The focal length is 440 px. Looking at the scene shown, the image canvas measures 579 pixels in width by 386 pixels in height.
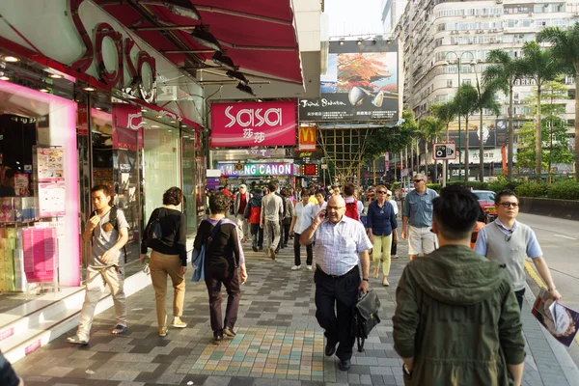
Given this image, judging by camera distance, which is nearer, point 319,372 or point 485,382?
point 485,382

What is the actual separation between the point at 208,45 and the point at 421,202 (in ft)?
12.8

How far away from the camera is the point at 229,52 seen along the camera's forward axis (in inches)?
309

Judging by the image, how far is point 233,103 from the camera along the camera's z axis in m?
9.95

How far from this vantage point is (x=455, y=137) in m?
73.2

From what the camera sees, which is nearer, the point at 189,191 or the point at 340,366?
the point at 340,366

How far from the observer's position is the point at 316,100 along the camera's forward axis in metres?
27.0

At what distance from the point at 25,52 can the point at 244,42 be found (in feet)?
11.2

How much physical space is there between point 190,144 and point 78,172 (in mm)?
4410

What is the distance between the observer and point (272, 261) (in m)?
9.96

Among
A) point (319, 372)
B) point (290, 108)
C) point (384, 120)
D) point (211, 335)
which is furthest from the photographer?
point (384, 120)

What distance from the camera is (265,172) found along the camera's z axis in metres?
23.3

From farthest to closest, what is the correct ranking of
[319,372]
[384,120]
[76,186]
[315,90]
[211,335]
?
[384,120] → [315,90] → [76,186] → [211,335] → [319,372]

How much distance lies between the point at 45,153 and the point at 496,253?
5.41 metres

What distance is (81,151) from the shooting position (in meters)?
5.99

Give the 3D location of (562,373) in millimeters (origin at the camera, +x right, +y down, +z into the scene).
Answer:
(2445, 1623, 3969)

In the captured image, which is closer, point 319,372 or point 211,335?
point 319,372

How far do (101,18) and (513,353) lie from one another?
20.8ft

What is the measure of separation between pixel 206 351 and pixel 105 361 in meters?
0.95

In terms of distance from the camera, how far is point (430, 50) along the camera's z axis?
7156 centimetres

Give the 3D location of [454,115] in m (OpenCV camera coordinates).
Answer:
(17.31, -8.12, 46.28)

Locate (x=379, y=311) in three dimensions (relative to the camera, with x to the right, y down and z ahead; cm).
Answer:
(120, 157, 588)

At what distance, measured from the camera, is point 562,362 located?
4.25 m
